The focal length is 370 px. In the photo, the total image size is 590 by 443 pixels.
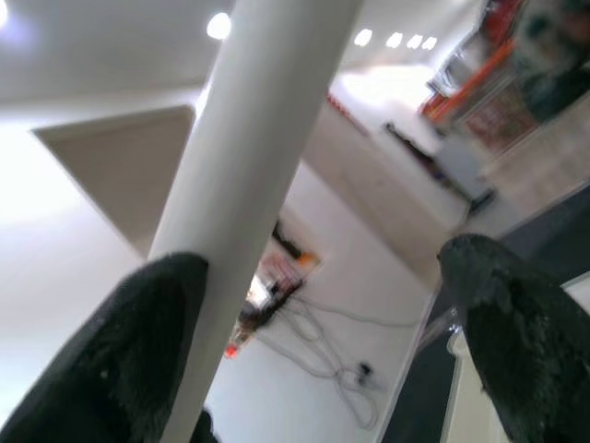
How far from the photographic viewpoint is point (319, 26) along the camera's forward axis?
0.096 m

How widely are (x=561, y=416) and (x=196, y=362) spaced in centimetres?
8.1

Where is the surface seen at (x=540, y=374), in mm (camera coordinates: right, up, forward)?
(41, -26, 64)

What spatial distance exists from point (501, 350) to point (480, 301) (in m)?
0.011

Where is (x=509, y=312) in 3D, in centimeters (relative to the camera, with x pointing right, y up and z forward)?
(3.9, -1.7, 7.0)

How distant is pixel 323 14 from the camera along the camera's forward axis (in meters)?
0.093

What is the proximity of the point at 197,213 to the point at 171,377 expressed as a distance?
0.042m

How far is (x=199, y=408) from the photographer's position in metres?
0.106

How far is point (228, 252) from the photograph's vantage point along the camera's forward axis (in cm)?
10.3

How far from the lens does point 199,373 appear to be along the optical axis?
102 millimetres

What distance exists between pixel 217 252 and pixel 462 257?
6.2 cm

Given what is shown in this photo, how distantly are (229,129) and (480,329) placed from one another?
0.246 ft

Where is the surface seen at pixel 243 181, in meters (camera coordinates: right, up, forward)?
(-0.014, 0.010, 0.099)

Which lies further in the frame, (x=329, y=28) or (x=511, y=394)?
(x=329, y=28)

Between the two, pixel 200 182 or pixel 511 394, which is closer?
pixel 511 394

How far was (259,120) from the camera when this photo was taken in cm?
9.7

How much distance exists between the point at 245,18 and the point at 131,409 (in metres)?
0.091

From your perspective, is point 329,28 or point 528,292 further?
point 329,28

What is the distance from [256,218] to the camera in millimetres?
103

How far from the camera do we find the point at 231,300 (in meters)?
0.106

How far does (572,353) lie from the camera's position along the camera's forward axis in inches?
2.34
